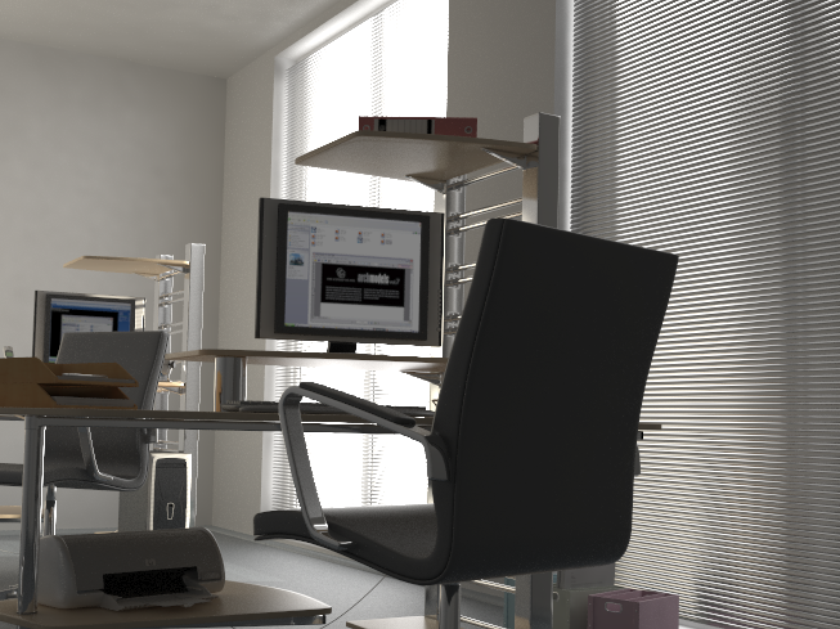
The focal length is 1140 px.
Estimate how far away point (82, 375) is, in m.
2.64
